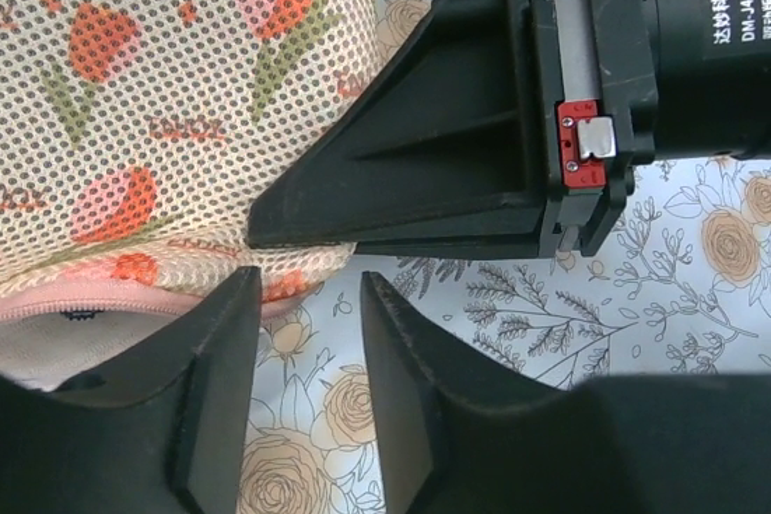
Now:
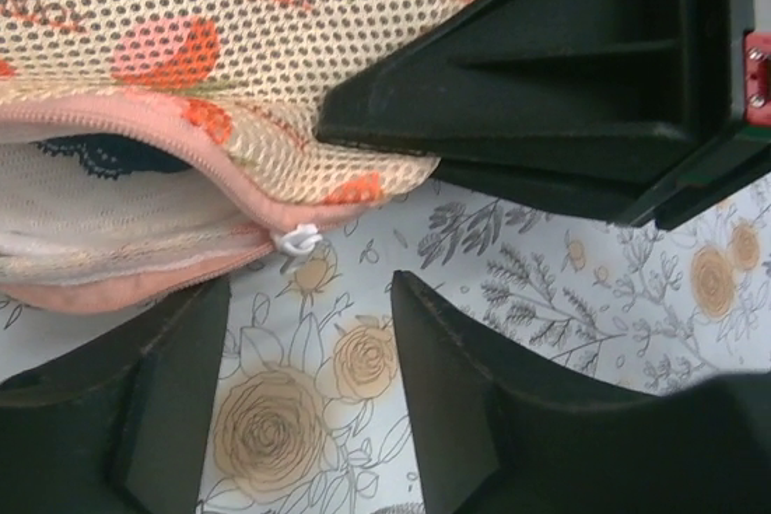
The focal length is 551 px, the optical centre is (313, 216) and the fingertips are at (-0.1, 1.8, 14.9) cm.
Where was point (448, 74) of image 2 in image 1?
[346, 169]
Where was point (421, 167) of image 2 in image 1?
[339, 253]
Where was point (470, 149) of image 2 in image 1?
[373, 233]
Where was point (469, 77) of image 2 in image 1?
[364, 168]
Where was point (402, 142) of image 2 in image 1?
[315, 238]
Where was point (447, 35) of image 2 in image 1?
[340, 134]
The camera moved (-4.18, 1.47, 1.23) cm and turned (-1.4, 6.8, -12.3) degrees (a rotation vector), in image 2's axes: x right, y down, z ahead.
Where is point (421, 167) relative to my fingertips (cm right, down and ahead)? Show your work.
Same point in image 1: (339, 253)
Lens distortion: small
Without the rotation = (339, 253) rotated by (1.4, -6.8, 12.3) degrees = (267, 237)
Parallax in x = 267 − 421 = -154 px
Pixels from centre = 267 − 313 = -46 px
Depth = (focal length × move right − pixels from centre × move ahead) / parallax = (551 × (-4.18) − (-46) × 1.23) / (-154) = (-2303.18 − (-56.58)) / (-154) = -2246.6 / (-154) = 14.6 cm
Right of the camera = (x − centre x) × depth / focal length = (421 − 313) × 14.6 / 551 = 2.9 cm
Down from the camera = (y − centre y) × depth / focal length = (167 − 216) × 14.6 / 551 = -1.3 cm
Offset = (right, down, depth) − fingertips = (2.9, -1.3, 14.6) − (-0.1, 1.8, 14.9) = (3.0, -3.1, -0.3) cm
Would closing now pinch that exact spot? no
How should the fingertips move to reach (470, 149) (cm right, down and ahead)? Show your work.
Same point in image 1: (373, 233)
Lens distortion: small
Without the rotation = (373, 233) rotated by (1.4, -6.8, 12.3) degrees = (304, 225)
Parallax in x = 304 − 470 = -166 px
Pixels from centre = 304 − 313 = -9 px
Depth = (focal length × move right − pixels from centre × move ahead) / parallax = (551 × (-4.18) − (-9) × 1.23) / (-166) = (-2303.18 − (-11.07)) / (-166) = -2292.11 / (-166) = 13.8 cm
Right of the camera = (x − centre x) × depth / focal length = (470 − 313) × 13.8 / 551 = 3.9 cm
Down from the camera = (y − centre y) × depth / focal length = (149 − 216) × 13.8 / 551 = -1.7 cm
Offset = (right, down, depth) − fingertips = (3.9, -1.7, 13.8) − (-0.1, 1.8, 14.9) = (4.0, -3.5, -1.1) cm
Would closing now pinch that exact spot? no
